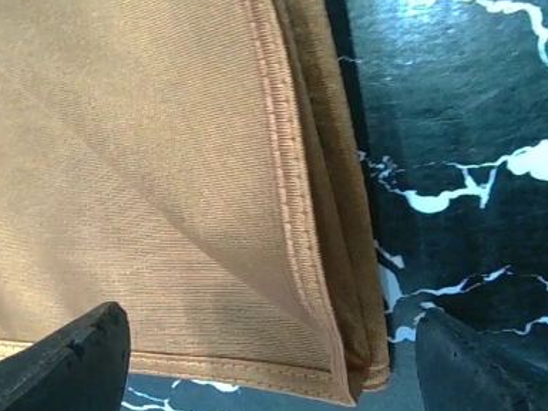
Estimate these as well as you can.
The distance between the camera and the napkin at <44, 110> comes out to 0.171 m.
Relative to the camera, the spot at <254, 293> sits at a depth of 0.162 m.
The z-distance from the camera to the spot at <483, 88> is 0.129 m.
